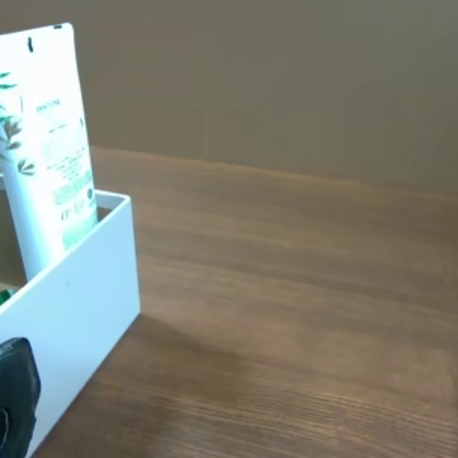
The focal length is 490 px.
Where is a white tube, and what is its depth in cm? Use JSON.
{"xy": [24, 59], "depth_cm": 25.4}
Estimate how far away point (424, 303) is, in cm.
40.9
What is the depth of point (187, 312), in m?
0.382
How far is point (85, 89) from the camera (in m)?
0.642
